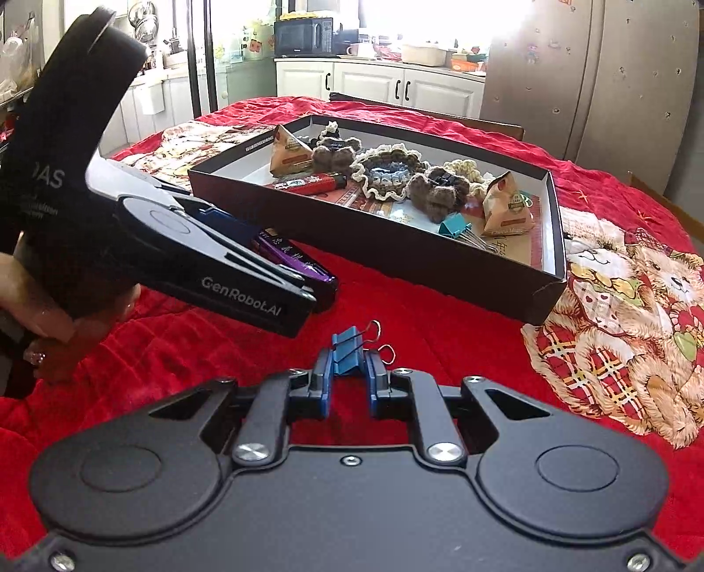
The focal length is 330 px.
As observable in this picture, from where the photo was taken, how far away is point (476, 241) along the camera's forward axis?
251 mm

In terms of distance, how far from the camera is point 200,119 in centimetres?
54.9

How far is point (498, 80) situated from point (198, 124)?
1137 millimetres

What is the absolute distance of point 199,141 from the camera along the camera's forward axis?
458mm

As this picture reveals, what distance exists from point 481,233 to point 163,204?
0.24 m

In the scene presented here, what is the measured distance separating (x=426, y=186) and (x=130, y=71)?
0.783 feet

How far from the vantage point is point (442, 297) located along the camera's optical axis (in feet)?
0.70

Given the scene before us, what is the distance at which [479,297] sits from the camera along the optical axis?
0.665ft

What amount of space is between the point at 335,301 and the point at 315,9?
98.41 inches

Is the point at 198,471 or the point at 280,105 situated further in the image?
the point at 280,105

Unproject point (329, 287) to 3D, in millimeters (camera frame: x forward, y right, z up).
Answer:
(198, -13, -5)

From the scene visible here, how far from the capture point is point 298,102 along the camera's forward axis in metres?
0.60

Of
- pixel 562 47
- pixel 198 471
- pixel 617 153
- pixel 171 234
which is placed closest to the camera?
pixel 198 471

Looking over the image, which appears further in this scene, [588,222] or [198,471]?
[588,222]

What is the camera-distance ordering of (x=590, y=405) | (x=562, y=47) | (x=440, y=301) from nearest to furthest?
1. (x=590, y=405)
2. (x=440, y=301)
3. (x=562, y=47)

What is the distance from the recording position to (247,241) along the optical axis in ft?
0.78

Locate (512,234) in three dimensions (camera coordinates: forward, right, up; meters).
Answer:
(0.259, 0.141, 0.038)

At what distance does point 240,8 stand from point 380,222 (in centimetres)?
225.0

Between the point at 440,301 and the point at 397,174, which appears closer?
the point at 440,301

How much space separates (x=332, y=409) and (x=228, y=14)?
89.24 inches

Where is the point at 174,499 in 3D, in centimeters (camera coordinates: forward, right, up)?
(3.8, -2.9, -3.6)

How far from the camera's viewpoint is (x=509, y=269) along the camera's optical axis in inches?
7.08

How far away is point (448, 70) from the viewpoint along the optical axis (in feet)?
4.76
